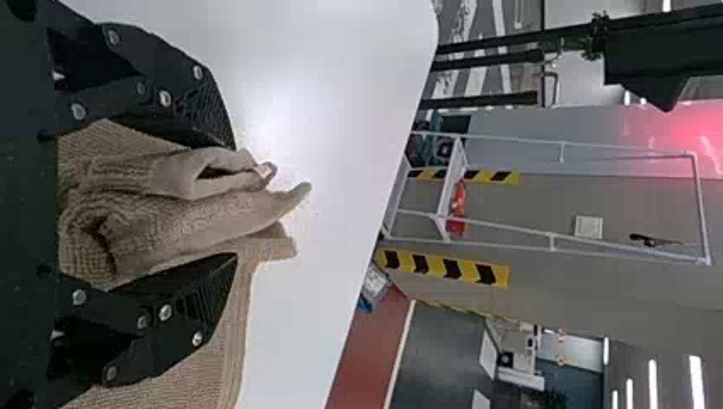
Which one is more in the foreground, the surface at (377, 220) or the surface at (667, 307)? Closer: the surface at (377, 220)
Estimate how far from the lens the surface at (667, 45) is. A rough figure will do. Close to 1.5 meters.
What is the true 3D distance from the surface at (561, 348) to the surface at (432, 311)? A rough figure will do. Just about 9.8 meters.
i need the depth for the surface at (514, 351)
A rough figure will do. 7.7 meters from the camera.
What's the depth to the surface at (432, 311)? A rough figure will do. It's about 3.6 meters away.
